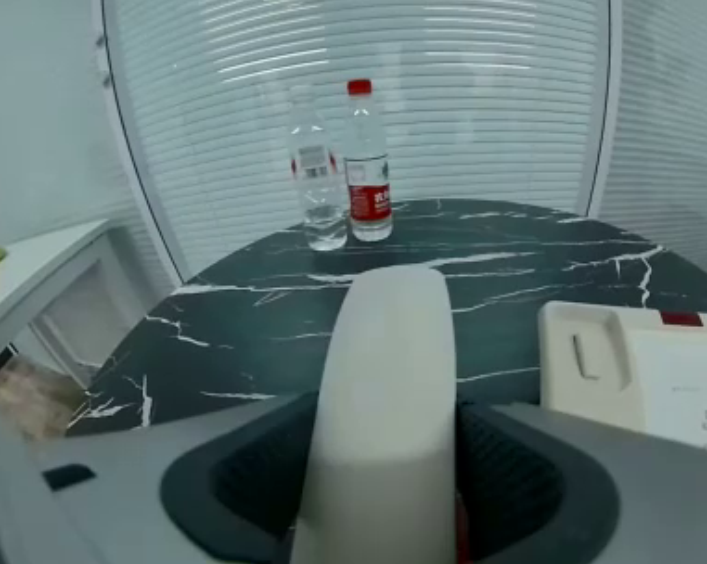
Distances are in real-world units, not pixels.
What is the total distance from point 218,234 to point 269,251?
323 millimetres

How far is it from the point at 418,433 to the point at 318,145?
33.1 centimetres

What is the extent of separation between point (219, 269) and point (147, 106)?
46.5cm

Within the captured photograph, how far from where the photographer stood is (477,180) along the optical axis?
1.768ft

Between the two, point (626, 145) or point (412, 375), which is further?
point (626, 145)

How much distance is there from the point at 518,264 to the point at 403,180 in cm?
32.5

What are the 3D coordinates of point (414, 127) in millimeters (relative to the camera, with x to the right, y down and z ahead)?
(116, -305, 491)

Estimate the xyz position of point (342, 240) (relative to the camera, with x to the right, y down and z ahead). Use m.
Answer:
(-0.017, -0.062, 0.413)

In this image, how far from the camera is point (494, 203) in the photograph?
1.617ft

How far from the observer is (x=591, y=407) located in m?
0.111

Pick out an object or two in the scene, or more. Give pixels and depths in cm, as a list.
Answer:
- handset [385, 438]: 9.4 cm

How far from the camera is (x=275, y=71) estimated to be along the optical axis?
44.9 centimetres

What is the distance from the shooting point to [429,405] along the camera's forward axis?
0.324 ft

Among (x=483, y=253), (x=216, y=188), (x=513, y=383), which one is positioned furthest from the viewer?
(x=216, y=188)

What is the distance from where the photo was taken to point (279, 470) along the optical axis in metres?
0.084

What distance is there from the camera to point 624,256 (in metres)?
0.289

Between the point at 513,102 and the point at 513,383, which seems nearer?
the point at 513,383

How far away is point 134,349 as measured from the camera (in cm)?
27.8
